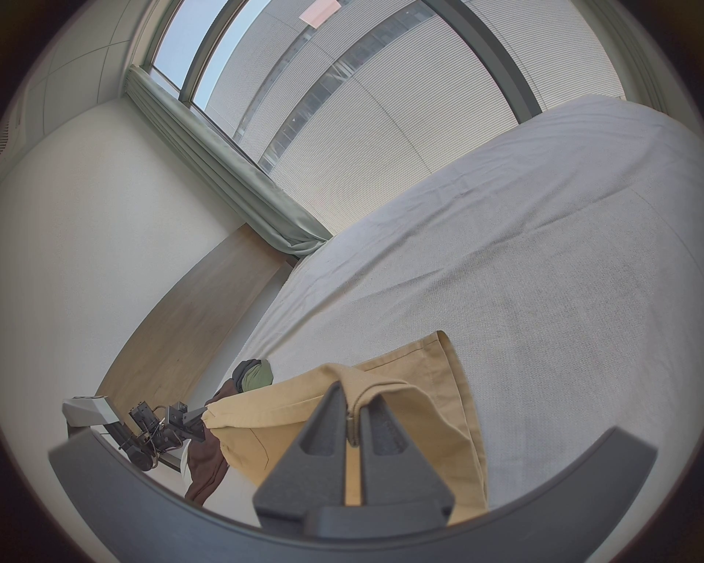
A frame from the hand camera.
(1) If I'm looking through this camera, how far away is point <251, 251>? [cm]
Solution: ~115.0 centimeters.
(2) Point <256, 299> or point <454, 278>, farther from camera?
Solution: Point <256, 299>.
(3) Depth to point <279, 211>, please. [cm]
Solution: ~109.9 centimeters.
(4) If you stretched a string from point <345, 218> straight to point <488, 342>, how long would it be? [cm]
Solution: ~112.6 centimeters.
